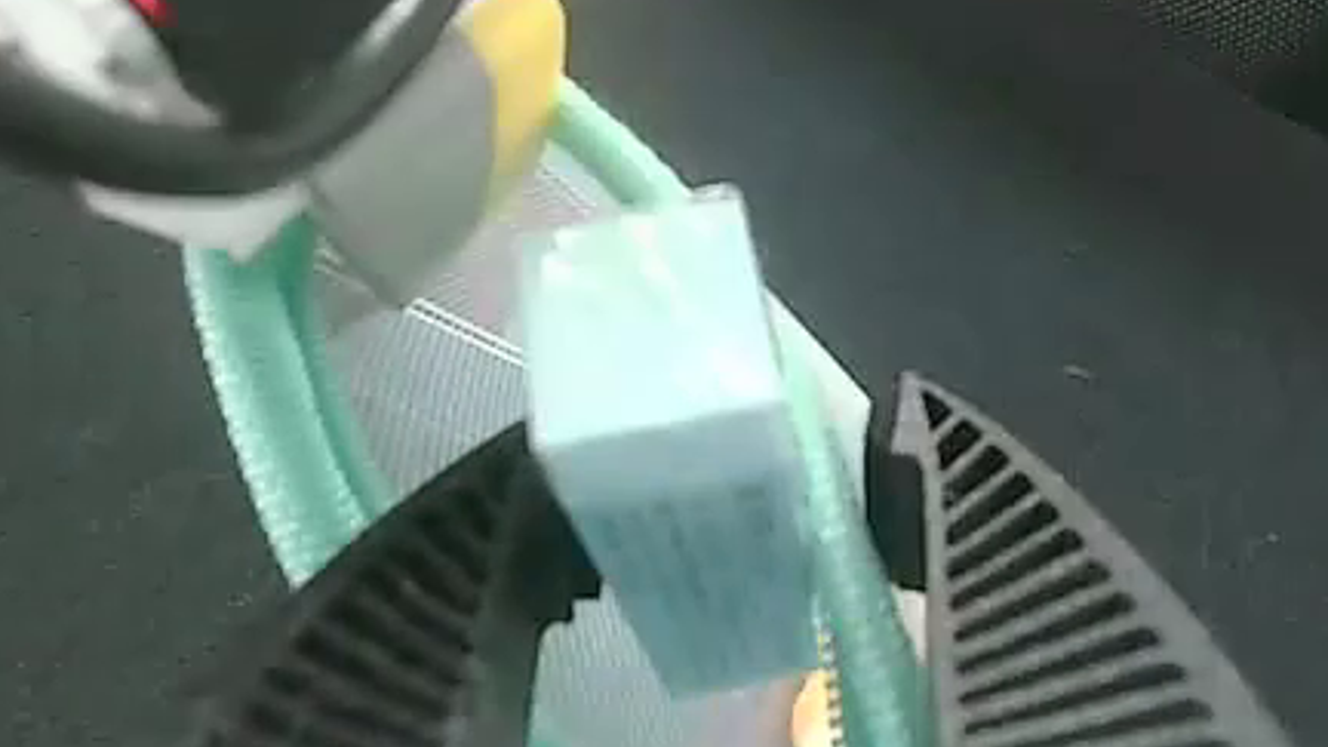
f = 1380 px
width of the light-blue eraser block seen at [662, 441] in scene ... 2.0cm.
